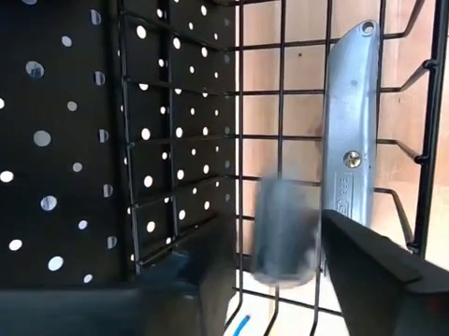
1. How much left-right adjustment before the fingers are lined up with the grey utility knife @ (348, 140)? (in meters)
0.040 right
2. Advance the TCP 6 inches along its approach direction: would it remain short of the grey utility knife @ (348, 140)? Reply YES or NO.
NO
